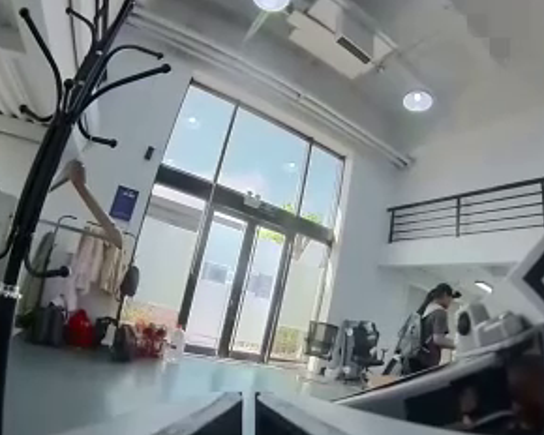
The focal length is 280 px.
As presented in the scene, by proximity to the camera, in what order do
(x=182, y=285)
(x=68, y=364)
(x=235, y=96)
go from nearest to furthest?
(x=68, y=364) → (x=182, y=285) → (x=235, y=96)

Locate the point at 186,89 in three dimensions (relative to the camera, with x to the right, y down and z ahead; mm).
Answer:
(-1361, -2142, 4378)

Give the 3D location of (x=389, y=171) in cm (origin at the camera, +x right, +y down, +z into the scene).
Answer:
(273.1, -109.9, 645.3)

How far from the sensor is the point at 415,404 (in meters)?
0.127

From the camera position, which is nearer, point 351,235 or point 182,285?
point 182,285

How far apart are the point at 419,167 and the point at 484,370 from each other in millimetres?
6804

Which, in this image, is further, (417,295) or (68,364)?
(417,295)

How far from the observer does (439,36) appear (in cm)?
412.3

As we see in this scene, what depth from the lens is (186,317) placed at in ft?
12.906

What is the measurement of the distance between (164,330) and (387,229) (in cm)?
494.8

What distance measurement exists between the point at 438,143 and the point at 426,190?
3.618 feet

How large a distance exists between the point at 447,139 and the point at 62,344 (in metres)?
7.568

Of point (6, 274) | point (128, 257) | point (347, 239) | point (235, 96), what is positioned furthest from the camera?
point (347, 239)

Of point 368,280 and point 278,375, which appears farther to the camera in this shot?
point 368,280

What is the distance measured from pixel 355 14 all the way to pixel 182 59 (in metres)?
2.826

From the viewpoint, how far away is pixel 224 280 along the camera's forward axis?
14.399ft

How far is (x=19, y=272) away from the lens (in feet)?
1.421

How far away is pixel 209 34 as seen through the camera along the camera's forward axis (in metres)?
4.329

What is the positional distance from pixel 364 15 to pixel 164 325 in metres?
5.411

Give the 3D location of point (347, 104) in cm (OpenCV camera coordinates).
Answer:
(155.8, -232.8, 563.1)

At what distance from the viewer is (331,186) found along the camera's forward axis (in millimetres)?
5802

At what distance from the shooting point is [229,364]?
3.925 meters

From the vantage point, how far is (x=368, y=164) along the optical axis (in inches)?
241.80
